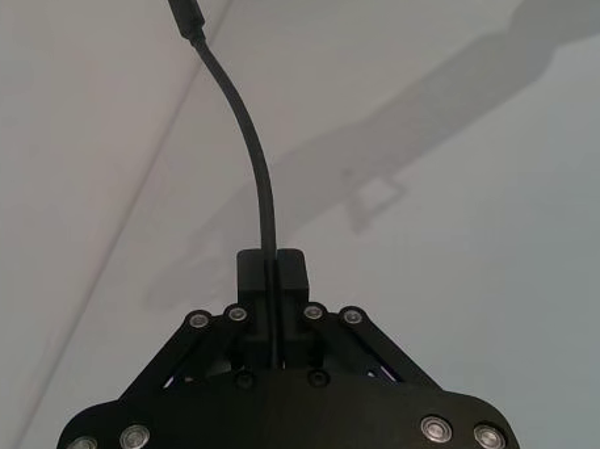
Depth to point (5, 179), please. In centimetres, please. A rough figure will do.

Around 48cm.

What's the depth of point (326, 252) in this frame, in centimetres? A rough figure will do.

Around 35cm.

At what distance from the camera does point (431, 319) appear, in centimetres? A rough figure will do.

Around 28cm.

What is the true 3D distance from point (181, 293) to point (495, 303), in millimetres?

Around 246mm.

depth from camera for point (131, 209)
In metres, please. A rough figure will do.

Around 0.61m.

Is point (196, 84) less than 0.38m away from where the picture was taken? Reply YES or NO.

NO.

